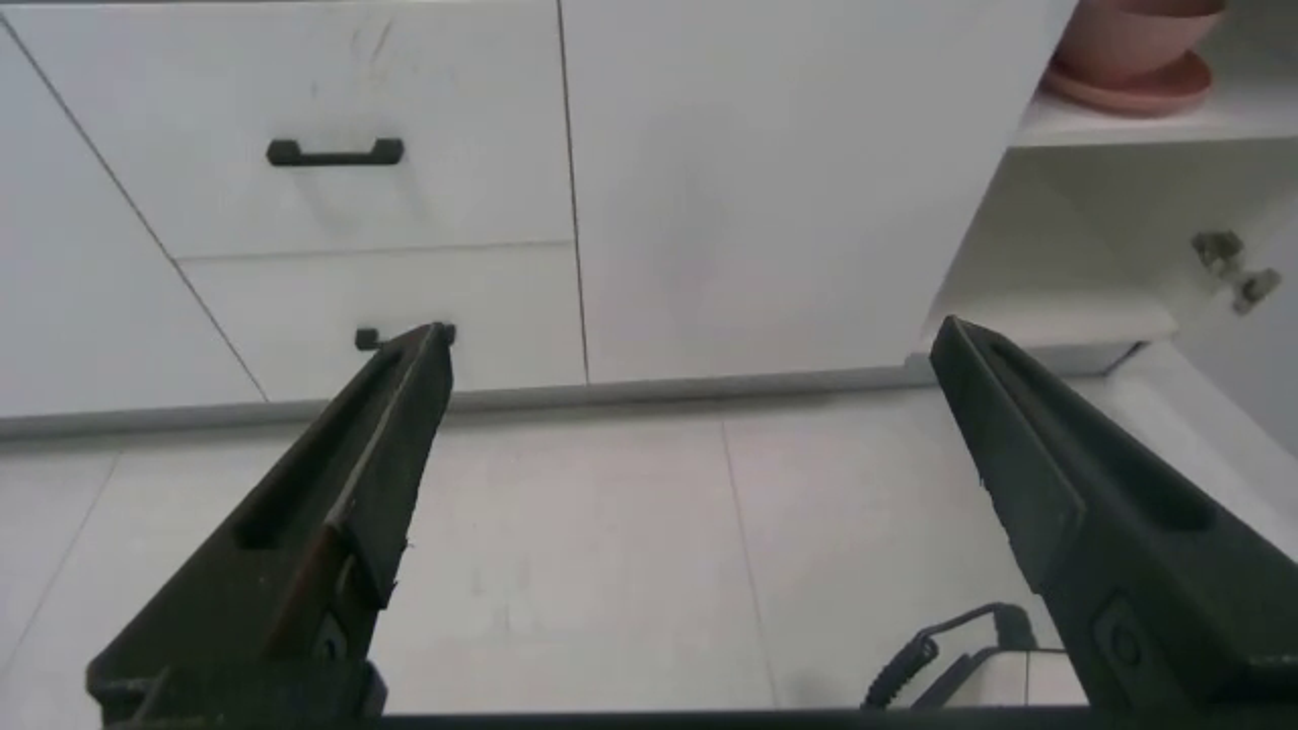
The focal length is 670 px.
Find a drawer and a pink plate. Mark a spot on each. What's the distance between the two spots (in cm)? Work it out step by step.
Drawer: at (191, 80), depth ~ 48.6 cm
Pink plate: at (1157, 94), depth ~ 61.8 cm
Offset across the image ~ 82.7 cm
Depth offset = 61.8 - 48.6 = 13.2 cm
Straight-line distance = sqrt(offset across the image**2 + depth offset**2) = sqrt(82.7**2 + 13.2**2) = 83.7 cm
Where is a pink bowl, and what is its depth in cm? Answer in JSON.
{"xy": [1128, 37], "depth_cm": 59.5}
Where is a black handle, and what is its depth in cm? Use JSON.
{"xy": [286, 155], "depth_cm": 52.0}
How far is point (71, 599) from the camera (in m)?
0.720
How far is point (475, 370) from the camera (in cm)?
75.6
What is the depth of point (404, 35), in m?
0.477
